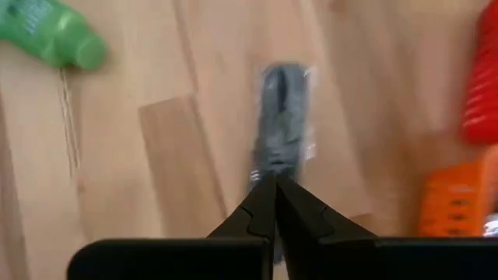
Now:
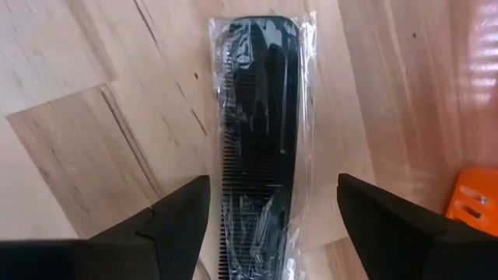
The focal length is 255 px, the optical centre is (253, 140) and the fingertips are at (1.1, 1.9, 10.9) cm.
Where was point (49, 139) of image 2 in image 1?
[157, 131]
